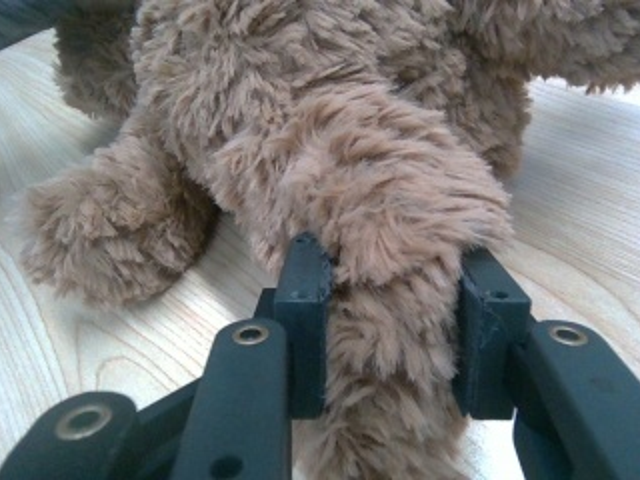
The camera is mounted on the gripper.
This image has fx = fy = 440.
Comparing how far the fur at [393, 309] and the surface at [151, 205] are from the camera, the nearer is the fur at [393, 309].
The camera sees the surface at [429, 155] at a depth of 9 centimetres.
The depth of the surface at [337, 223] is 9 centimetres.
